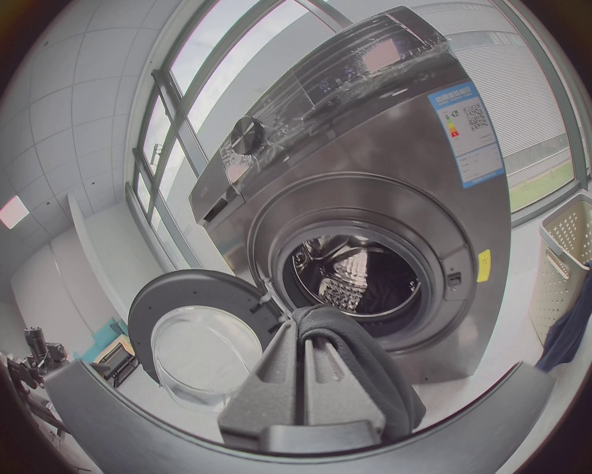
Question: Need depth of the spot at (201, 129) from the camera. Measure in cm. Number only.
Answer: 119.7

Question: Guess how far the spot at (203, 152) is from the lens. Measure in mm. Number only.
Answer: 1292

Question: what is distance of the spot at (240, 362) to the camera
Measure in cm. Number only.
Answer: 27.3

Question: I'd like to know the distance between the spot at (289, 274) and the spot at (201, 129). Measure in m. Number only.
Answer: 1.625

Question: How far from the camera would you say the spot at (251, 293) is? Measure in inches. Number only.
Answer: 14.4

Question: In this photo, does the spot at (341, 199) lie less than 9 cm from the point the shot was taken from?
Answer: No

